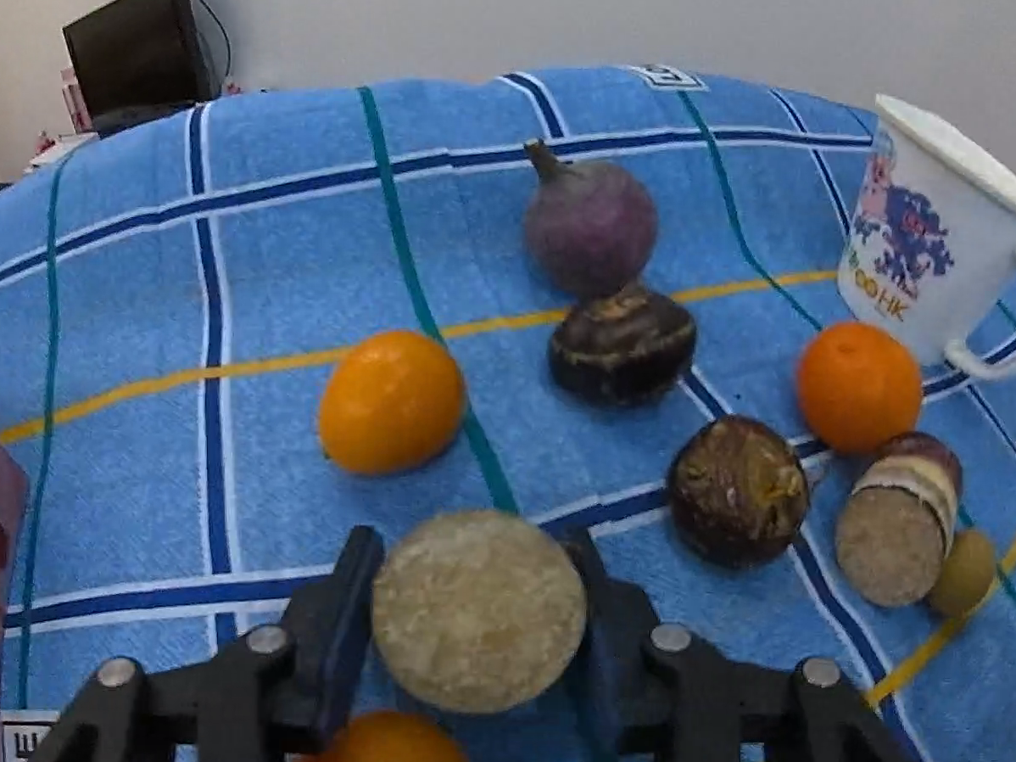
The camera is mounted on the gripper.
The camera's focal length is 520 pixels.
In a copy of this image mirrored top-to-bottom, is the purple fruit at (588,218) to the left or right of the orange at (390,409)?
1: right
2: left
1

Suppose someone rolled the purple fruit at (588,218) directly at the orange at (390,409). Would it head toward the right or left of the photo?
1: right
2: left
2

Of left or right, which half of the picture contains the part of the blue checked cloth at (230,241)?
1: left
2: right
1

